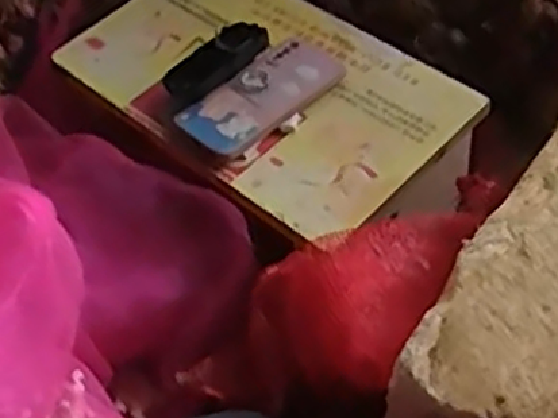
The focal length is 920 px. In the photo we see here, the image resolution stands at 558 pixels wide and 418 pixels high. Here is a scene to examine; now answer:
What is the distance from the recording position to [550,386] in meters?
0.55

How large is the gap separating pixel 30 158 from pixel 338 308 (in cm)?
34.2

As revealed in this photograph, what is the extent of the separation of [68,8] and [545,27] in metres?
0.54

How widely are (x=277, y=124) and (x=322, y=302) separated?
22.1cm

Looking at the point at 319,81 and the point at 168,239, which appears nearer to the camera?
the point at 168,239

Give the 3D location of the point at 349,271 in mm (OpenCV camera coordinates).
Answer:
(53, 47, 696)

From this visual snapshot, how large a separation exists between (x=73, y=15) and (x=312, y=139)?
1.091 feet

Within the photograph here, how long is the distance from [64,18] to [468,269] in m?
0.59

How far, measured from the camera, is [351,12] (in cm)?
108.2

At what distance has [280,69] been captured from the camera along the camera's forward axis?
0.89 m

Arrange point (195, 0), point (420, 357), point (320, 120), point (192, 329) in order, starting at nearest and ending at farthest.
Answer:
point (420, 357), point (192, 329), point (320, 120), point (195, 0)

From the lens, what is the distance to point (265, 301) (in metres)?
0.79

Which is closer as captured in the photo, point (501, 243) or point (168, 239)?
point (501, 243)

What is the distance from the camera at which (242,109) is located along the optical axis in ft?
2.81

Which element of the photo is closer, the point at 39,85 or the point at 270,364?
the point at 270,364

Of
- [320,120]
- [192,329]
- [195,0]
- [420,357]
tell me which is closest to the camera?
[420,357]

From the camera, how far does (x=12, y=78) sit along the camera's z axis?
1.02 metres

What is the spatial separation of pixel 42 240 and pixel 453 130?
535 mm

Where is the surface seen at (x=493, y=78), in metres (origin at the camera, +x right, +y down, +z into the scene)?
(0.250, -0.152, 1.074)

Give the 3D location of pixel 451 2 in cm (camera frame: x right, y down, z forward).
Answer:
(20.0, -24.0, 106.5)

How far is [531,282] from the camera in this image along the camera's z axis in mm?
592

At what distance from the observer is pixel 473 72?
1074 mm

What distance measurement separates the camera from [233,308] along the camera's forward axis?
0.79m
